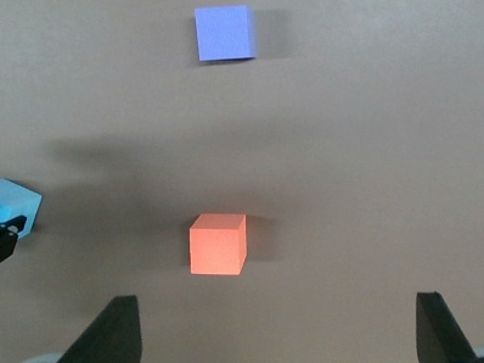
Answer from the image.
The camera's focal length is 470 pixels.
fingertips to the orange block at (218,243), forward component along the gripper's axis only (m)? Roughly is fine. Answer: 0.41 m
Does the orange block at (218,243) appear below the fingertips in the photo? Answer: no
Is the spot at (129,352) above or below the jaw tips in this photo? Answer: below
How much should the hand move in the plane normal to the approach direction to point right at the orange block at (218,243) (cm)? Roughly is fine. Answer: 10 cm left and 13 cm down
